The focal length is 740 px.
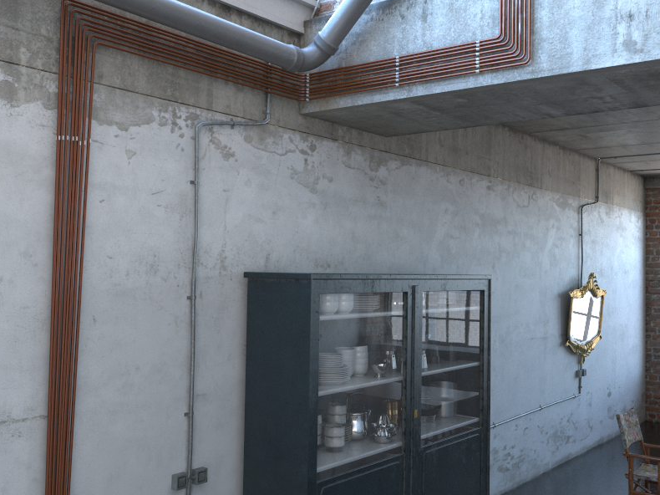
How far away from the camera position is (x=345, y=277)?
472 cm

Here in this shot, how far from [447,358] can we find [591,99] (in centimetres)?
225

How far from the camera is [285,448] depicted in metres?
4.55

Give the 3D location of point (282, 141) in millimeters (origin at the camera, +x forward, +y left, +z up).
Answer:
(5157, 327, 735)

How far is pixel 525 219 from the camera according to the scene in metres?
8.22

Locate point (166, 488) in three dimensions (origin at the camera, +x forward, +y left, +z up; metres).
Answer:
(4.38, 0.95, -1.41)

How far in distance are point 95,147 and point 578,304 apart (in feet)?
22.7

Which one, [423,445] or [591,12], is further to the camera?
[423,445]

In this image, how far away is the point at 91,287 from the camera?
13.1 feet

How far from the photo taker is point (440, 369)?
5697 millimetres

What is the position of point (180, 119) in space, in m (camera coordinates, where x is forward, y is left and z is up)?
(4.46, 0.90, 0.77)

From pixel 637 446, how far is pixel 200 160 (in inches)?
313

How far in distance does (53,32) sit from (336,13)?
5.91 feet

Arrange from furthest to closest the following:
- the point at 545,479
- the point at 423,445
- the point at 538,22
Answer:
the point at 545,479
the point at 423,445
the point at 538,22

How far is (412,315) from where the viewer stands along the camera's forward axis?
5346 mm

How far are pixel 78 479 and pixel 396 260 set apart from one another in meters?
3.17

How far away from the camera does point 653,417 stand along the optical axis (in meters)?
11.6

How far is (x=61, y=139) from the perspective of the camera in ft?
12.5

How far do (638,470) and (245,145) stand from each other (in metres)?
4.96

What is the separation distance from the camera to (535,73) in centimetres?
416

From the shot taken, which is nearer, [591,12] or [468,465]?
[591,12]

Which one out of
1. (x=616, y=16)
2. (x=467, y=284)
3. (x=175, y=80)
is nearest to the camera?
(x=616, y=16)

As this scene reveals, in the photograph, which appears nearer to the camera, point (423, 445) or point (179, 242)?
point (179, 242)
